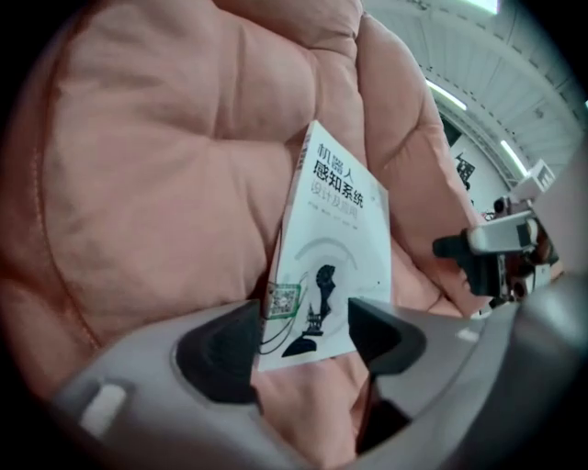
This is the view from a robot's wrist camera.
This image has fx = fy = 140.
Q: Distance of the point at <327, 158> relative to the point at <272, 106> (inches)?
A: 2.8 in
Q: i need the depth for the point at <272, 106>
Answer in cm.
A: 8.7 cm
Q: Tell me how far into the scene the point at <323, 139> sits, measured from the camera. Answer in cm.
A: 13.0 cm
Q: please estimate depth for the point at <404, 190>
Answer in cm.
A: 20.1 cm
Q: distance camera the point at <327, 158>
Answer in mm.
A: 130 mm
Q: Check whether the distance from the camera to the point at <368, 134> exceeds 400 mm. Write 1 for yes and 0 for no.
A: 0
